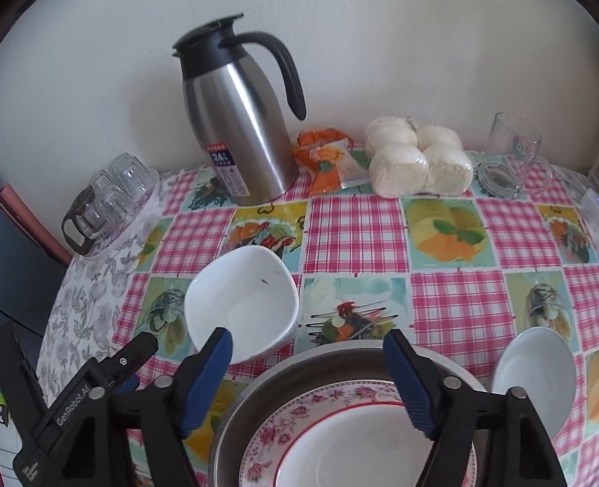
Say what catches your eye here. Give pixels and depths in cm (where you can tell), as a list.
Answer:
- small white dish [537,368]
- floral-rimmed plate [341,445]
- orange packet [325,159]: 34.2 cm
- white squarish bowl [243,302]: 28.4 cm
- metal basin [235,416]: 15.9 cm
- steel thermos jug [243,130]: 29.2 cm

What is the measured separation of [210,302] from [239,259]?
0.057 metres

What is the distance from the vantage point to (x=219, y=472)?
13.1cm

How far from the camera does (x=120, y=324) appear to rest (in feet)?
1.011

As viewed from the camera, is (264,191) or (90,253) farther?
(90,253)

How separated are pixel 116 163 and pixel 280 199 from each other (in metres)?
0.446

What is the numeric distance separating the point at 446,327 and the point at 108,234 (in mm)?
622

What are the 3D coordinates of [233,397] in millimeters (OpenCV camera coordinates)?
(-71, 160, 220)

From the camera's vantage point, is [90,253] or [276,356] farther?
[90,253]

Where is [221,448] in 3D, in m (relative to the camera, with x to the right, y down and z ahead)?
(-0.064, 0.162, 0.144)

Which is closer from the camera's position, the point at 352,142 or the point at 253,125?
the point at 253,125

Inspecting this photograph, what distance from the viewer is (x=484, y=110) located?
0.328 meters

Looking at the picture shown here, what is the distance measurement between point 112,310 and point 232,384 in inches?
10.63

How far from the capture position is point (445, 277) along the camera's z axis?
9.76 inches

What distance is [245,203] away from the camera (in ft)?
1.265

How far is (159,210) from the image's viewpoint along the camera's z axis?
0.452 meters

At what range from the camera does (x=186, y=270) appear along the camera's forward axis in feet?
1.107

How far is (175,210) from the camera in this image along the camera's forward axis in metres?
0.434
